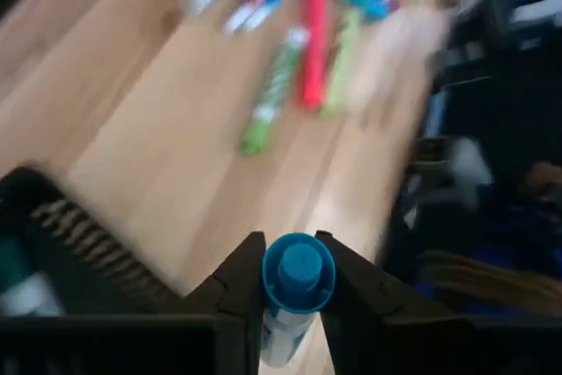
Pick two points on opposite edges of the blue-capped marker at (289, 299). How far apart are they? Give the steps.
Real size ~ 1.4 cm
Edge pixels: (267, 299), (327, 300)
Size in pixels = sqrt((327 - 267)**2 + (300 - 299)**2) = 60 px
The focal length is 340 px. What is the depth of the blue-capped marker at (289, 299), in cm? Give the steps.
Distance from the camera = focal length * real size / size in pixels = 340 * 1.4 / 60 = 7.9 cm
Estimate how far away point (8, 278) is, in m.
0.163
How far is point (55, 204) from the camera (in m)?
0.172
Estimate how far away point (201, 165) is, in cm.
24.0
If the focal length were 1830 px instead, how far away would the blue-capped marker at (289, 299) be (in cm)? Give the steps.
Distance from the camera = focal length * real size / size in pixels = 1830 * 1.4 / 60 = 42.7 cm
